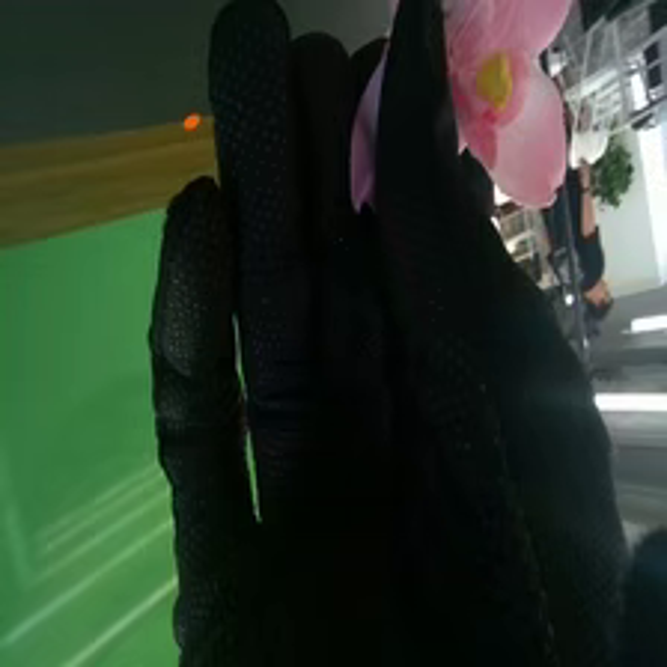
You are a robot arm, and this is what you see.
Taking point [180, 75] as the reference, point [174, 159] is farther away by 7 centimeters.
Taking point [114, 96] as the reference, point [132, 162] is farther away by 6 centimeters.
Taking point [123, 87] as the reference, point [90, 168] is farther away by 5 centimeters.
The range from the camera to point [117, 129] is 24 centimeters.
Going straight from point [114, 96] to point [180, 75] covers 4 centimeters.
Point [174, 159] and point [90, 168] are 6 centimeters apart.
